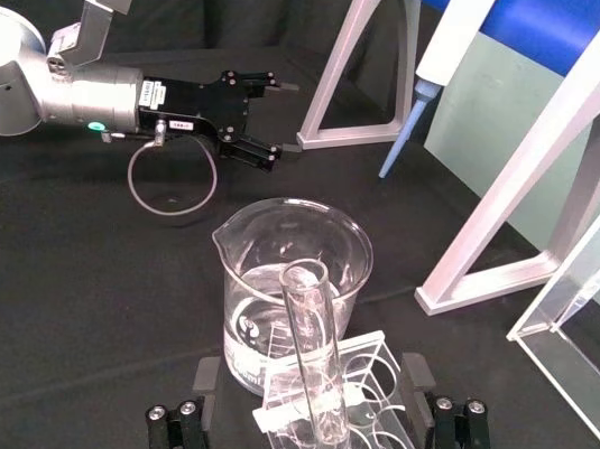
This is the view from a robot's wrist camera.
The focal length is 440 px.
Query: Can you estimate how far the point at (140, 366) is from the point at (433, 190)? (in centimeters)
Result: 39.1
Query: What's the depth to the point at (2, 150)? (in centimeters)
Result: 48.9
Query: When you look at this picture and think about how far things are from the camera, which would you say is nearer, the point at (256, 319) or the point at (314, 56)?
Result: point at (256, 319)
